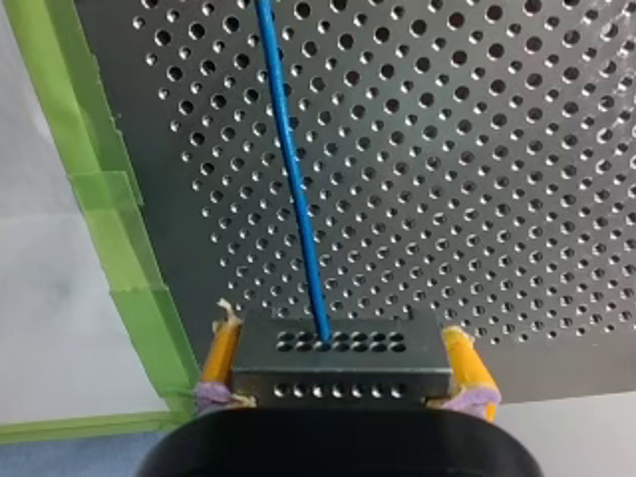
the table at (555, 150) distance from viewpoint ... 36cm
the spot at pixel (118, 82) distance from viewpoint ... 36cm
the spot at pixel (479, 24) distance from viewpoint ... 32cm
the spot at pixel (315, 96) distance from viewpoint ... 35cm
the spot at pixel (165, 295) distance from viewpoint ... 44cm
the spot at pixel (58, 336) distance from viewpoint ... 47cm
